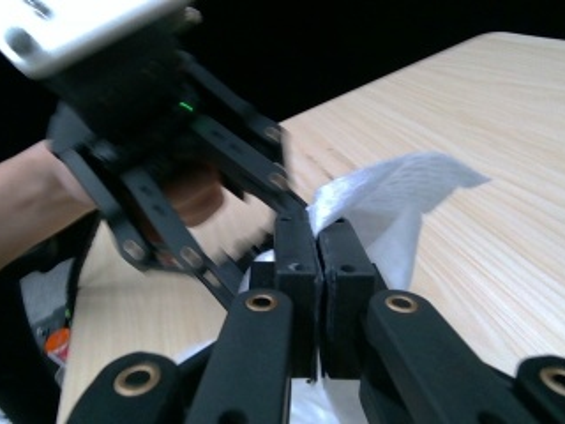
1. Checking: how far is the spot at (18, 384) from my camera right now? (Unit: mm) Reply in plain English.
Around 413 millimeters.
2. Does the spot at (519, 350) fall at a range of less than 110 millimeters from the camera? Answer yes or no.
no
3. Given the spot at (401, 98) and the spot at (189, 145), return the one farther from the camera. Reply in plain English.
The spot at (401, 98) lies farther out.
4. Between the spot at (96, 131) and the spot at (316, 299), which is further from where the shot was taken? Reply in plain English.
I think the spot at (96, 131).
